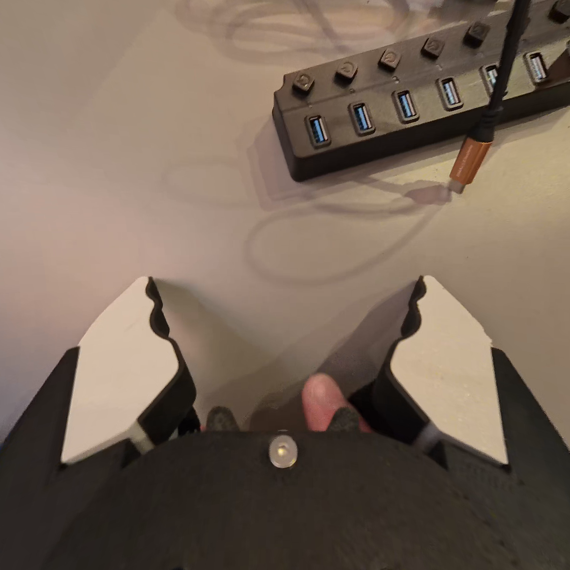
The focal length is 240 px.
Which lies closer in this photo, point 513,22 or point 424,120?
point 513,22

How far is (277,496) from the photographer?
0.04 meters

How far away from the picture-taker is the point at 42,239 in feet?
0.44

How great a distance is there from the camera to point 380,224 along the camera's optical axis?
0.14m

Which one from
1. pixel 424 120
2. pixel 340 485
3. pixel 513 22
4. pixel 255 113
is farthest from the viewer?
pixel 255 113

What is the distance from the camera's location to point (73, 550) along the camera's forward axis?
38 millimetres

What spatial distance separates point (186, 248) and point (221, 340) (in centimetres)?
5.5

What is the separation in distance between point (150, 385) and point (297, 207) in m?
0.11

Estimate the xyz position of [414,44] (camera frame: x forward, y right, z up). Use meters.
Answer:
(0.119, 0.065, 0.120)

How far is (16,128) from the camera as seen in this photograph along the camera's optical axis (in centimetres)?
13.9

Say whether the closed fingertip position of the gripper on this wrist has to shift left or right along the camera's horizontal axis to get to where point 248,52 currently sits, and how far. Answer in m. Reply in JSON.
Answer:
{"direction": "left", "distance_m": 0.022}

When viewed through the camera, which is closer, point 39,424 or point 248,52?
point 39,424

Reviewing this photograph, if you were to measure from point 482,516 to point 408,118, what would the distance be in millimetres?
142

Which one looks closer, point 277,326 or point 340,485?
point 340,485

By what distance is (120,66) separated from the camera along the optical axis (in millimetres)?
141

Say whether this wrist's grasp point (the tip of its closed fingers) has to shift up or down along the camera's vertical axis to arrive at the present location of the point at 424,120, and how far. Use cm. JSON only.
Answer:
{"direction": "up", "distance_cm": 6.9}

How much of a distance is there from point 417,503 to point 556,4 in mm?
219

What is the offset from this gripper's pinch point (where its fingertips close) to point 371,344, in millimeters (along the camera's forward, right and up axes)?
(-12, 47, -43)

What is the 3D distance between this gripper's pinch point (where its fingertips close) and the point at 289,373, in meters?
0.06

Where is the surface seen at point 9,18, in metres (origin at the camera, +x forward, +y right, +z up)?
(0.142, -0.164, 0.158)

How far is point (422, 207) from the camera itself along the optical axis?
0.14m

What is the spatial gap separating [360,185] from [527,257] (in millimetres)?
101

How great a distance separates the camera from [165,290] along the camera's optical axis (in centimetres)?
13.3

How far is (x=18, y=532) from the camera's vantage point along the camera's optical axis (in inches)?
1.66

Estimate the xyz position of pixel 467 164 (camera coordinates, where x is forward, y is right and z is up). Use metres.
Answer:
(0.117, 0.090, 0.059)

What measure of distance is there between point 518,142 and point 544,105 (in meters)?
0.02

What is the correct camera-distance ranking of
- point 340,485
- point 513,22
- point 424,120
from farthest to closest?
1. point 424,120
2. point 513,22
3. point 340,485
